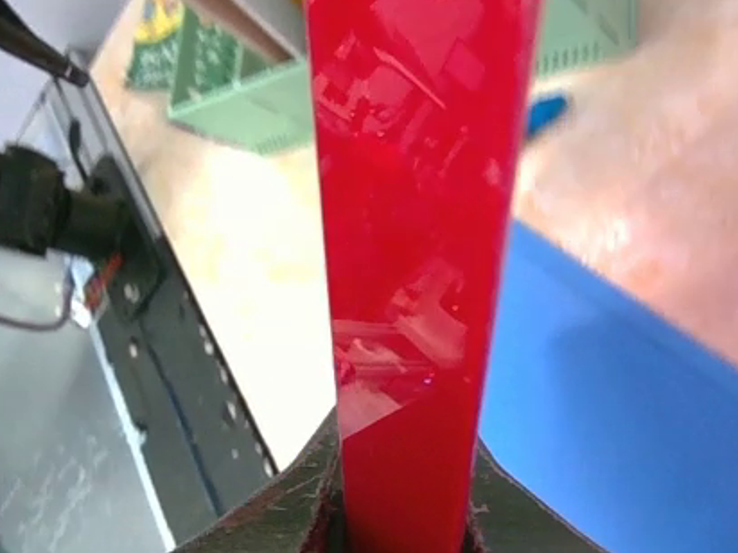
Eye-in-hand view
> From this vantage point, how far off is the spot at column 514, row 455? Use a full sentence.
The camera is separated from the spot at column 514, row 455 by 42.7 cm.
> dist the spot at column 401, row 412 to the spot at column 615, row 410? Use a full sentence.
distance from the spot at column 401, row 412 to the spot at column 615, row 410 is roughly 33.9 cm
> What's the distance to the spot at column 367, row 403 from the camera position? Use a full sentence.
The spot at column 367, row 403 appears at a camera distance of 8.1 cm.
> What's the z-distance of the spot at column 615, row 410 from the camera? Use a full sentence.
The spot at column 615, row 410 sits 39.2 cm from the camera.
